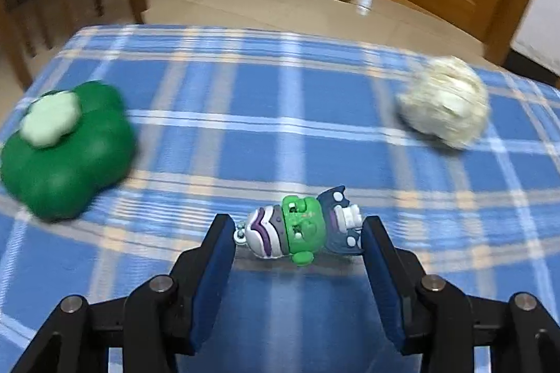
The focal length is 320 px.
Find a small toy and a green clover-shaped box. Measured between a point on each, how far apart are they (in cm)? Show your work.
Small toy: pixel (298, 227), depth ≈ 11.3 cm
Green clover-shaped box: pixel (58, 177), depth ≈ 12.5 cm
Difference in the image plane ≈ 12.1 cm
Depth difference = 12.5 − 11.3 = 1.2 cm
Total distance = √(difference in the image plane² + depth difference²) = √(12.1² + 1.2²) = 12.2 cm
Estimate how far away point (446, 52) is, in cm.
140.4
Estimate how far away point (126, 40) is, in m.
0.247
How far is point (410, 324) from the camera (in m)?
0.065
